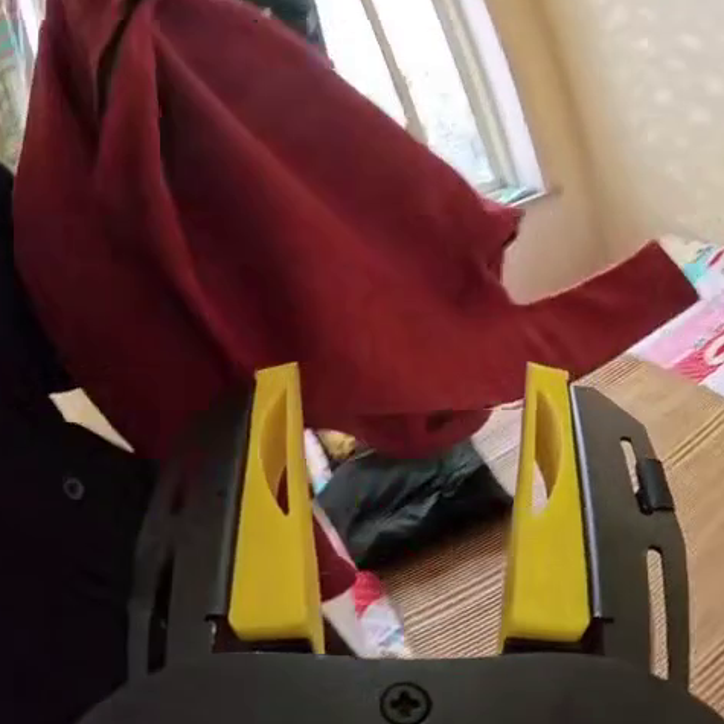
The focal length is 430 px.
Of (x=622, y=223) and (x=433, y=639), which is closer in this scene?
(x=433, y=639)

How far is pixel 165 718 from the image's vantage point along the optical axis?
0.041 metres

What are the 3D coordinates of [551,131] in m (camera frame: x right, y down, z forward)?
(0.878, -1.112, 1.746)

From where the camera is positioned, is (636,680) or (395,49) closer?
(636,680)

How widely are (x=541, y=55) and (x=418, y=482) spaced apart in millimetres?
2000

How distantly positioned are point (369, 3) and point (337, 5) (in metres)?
0.155

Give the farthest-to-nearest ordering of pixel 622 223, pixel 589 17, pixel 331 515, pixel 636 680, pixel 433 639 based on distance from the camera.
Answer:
pixel 622 223, pixel 589 17, pixel 331 515, pixel 433 639, pixel 636 680

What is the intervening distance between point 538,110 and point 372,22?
0.911m

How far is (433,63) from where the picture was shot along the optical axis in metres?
1.822

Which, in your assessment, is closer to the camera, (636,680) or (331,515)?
(636,680)

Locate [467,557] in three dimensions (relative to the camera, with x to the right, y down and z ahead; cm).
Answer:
(20.4, 38.8, 77.8)

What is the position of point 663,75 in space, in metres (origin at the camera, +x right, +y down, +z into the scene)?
(1.125, -1.126, 1.164)

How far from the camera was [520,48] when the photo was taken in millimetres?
1598

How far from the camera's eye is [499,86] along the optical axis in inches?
69.03

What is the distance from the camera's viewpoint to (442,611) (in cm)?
69.3

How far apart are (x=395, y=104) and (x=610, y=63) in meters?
1.009

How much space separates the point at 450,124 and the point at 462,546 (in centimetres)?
193.9

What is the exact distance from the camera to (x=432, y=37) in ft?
5.841

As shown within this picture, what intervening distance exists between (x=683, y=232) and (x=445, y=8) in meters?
1.590

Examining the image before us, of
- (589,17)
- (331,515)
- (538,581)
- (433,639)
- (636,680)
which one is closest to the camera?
(636,680)

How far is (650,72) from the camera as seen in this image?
1.216m

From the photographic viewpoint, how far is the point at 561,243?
1924 millimetres

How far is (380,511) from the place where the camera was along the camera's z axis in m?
0.863
